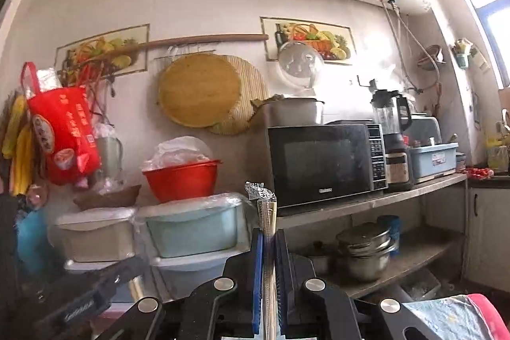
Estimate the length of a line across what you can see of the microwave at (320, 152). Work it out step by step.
Physical size ≈ 25.4 cm
Edges: (319, 125), (324, 200)
Size in pixels = sqrt((324 - 319)^2 + (200 - 125)^2) = 75 px
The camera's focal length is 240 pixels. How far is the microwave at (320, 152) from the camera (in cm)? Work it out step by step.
Depth = focal length * physical size / size in pixels = 240 * 25.4 / 75 = 81.3 cm
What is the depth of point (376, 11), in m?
1.316
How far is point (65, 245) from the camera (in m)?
0.630
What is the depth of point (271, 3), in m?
1.130
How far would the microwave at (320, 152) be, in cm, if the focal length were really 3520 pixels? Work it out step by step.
Depth = focal length * physical size / size in pixels = 3520 * 25.4 / 75 = 1192.1 cm
